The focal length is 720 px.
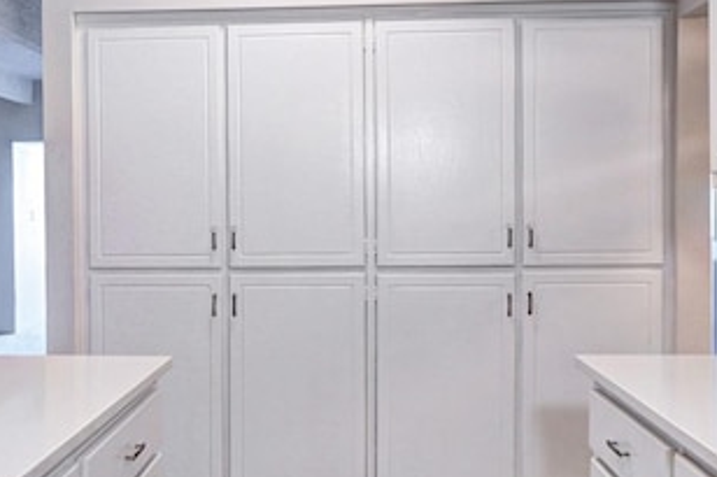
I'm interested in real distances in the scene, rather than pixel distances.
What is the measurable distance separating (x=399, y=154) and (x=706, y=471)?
1.71 metres

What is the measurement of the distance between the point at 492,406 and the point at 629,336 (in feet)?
1.95

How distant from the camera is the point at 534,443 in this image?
2892 mm

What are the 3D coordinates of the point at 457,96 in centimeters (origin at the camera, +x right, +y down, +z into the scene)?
(39, -56, 277)

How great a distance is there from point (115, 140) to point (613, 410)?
208 centimetres

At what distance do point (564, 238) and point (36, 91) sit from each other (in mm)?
6301

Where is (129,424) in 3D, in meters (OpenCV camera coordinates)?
(-0.53, 0.42, 1.73)

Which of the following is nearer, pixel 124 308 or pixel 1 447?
pixel 1 447

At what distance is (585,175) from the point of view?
278 centimetres

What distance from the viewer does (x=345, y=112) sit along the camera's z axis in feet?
9.18

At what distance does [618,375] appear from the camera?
1773mm

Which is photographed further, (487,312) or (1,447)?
(487,312)

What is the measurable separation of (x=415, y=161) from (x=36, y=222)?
20.4 feet

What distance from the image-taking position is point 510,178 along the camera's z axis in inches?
110

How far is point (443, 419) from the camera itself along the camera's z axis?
2903mm

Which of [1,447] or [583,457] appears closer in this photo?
[1,447]

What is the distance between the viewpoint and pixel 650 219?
2791mm

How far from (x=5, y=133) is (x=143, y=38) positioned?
5.26 metres

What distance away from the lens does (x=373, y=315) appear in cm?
288

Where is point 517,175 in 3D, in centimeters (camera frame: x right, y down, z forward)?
(62, -25, 280)

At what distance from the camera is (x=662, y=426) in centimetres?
147
